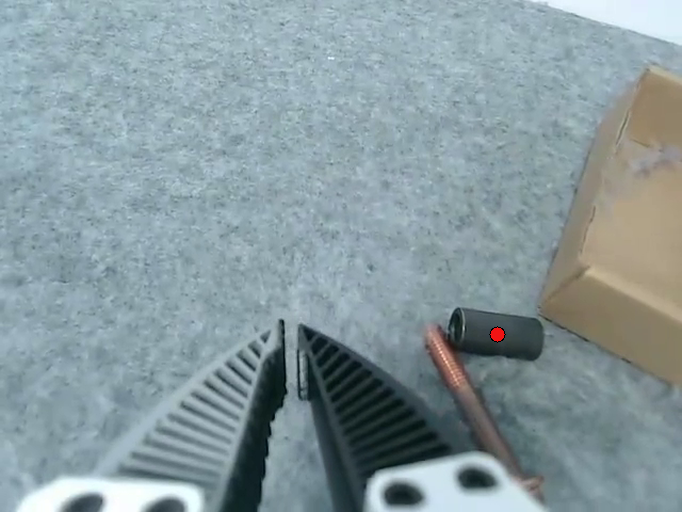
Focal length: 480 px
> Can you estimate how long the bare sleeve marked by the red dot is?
About 3.8 centimeters.
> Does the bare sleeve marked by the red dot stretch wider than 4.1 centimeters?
No.
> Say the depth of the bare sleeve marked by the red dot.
About 19.1 centimeters.
